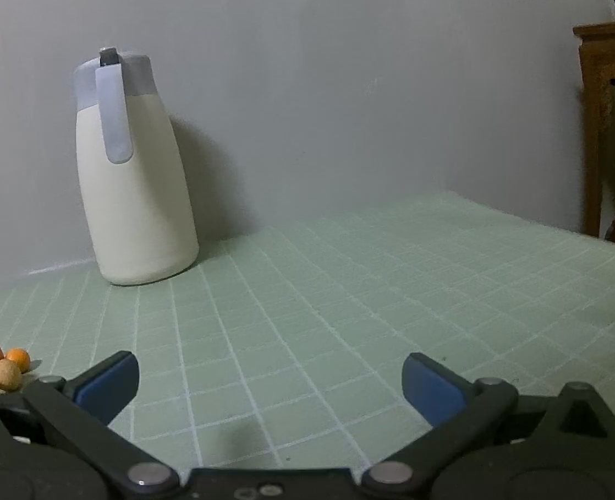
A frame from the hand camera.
The distance between the lens and the surface at <124, 159> is 36.9 cm.
Out of the surface at <253, 439> and the surface at <441, 429>, the one further from the camera is the surface at <253, 439>.
Measured from the camera, the surface at <213, 239> is 60.3 cm away.
Looking through the camera, the surface at <86, 100> is about 40.2 cm away.
The distance between the lens and the surface at <130, 266> is 44.5 cm.
The camera sees the surface at <548, 231> at a depth of 46.4 cm.
The distance separating the surface at <213, 239> and the surface at <124, 159> is roughly 24.9 cm.
